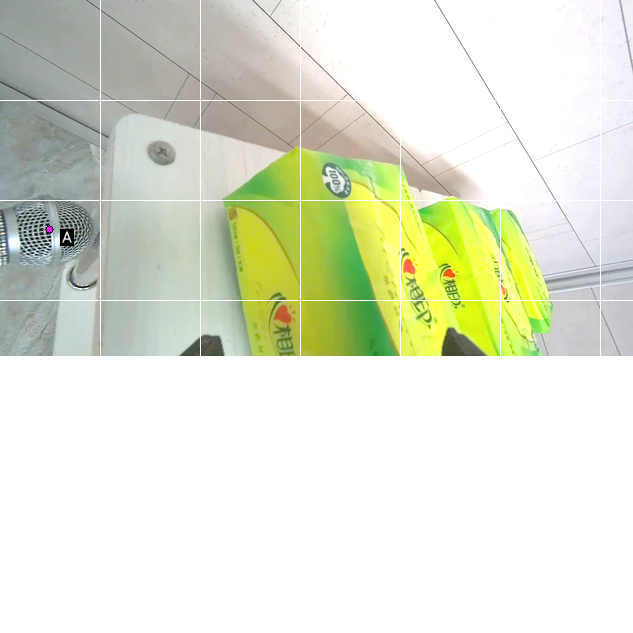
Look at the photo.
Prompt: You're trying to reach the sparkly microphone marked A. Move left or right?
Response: Left

